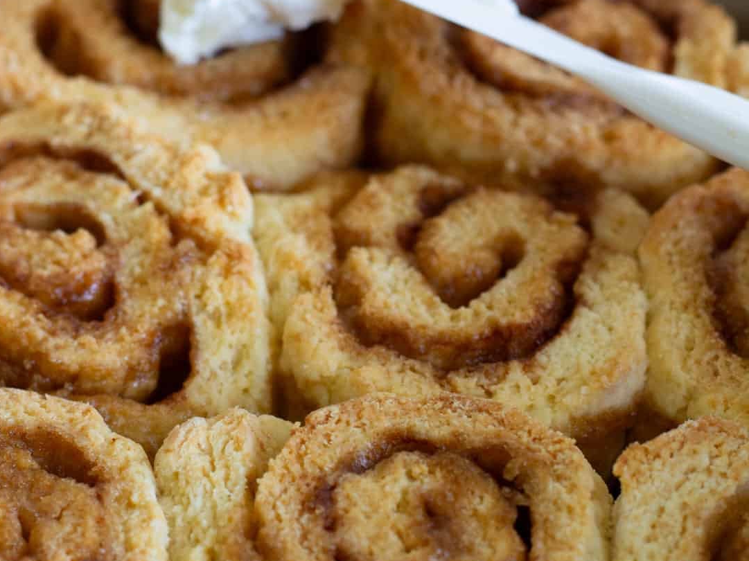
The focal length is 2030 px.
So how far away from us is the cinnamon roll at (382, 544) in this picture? 33.1 cm
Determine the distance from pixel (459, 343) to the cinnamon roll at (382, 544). 5.1 cm
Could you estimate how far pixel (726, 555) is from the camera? 33.3 cm
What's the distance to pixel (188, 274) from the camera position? 38.0 cm
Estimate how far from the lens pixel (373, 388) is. 36.1 cm
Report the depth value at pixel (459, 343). 36.9 cm
